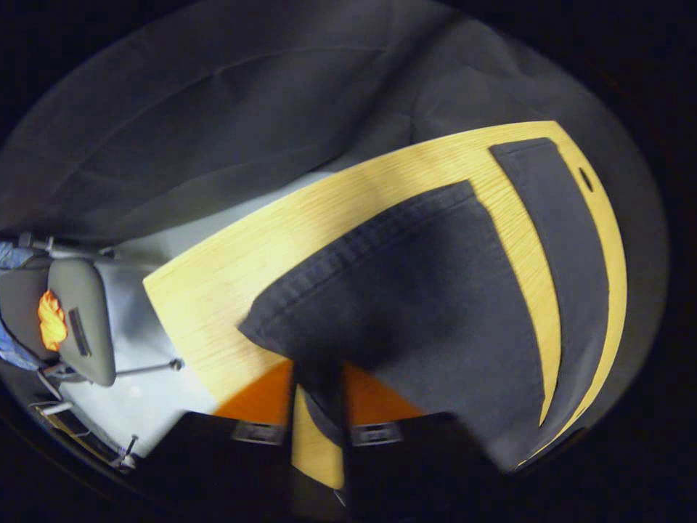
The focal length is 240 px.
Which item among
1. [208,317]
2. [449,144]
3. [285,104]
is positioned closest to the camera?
[208,317]

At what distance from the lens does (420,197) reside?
164mm

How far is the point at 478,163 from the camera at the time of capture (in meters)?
0.179

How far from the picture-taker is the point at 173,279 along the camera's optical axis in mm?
136

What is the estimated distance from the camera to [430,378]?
149mm

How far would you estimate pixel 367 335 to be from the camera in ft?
0.483

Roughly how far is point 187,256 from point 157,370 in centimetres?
132.8

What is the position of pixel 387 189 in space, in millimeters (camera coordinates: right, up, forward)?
(30, 60, 163)

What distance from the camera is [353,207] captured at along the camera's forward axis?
0.158m

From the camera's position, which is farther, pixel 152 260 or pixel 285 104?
pixel 152 260

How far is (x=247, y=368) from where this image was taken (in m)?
0.133

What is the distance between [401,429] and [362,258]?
0.116 meters

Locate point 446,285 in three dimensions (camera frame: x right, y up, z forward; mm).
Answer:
(73, -19, 159)

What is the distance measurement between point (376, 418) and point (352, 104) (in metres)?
0.754

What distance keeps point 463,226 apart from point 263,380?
0.603 ft

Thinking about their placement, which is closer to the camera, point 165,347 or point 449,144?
point 449,144

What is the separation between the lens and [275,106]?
0.442m

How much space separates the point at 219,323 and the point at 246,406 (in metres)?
0.077

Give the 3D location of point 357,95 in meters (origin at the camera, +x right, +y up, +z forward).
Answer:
(0.048, 0.533, 0.500)

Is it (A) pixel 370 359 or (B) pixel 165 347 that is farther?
(B) pixel 165 347

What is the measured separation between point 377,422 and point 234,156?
2.506 feet

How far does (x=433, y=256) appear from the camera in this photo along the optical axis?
160 millimetres

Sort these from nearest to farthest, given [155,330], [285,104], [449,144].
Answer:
1. [449,144]
2. [285,104]
3. [155,330]
